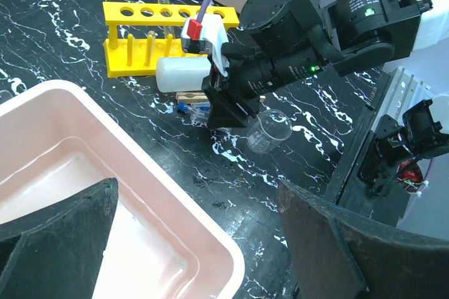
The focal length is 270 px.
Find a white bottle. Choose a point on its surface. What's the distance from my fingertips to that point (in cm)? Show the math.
Where the fingertips would meet: at (195, 184), depth ≈ 14.9 cm
White bottle: at (182, 71), depth ≈ 45.2 cm
Forward = object depth - fingertip depth = 45.2 - 14.9 = 30.3 cm
Right of the fingertips ≈ -2.8 cm
Down from the fingertips ≈ -15.2 cm
Straight-line distance = √(forward² + right² + down²) = √(30.3² + (-2.8)² + (-15.2)²) = 34.0 cm
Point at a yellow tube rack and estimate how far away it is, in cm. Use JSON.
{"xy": [132, 53], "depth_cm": 48.8}
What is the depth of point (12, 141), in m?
0.292
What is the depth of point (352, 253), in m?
0.076
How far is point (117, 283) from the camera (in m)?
0.352
